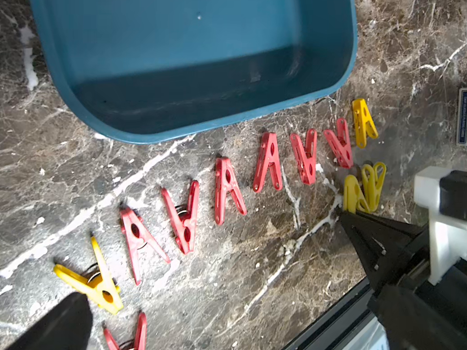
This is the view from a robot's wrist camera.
[request] Quick check: fingertips to the yellow clothespin located at (x=98, y=287), along the approach axis, how far? (Unit: centimeters)
[reply] 8.4
[request] if the hand moves 10 cm straight ahead, does it still fall short of the red peg located at (x=227, y=183)
Return a boolean.
[reply] true
[request] Determine whether the yellow clothespin located at (x=98, y=287) is positioned to the right of the gripper in the frame. Return a boolean.
[reply] false
[request] Gripper aimed at the red peg located at (x=227, y=183), within 4 cm? Return a boolean.
[reply] false
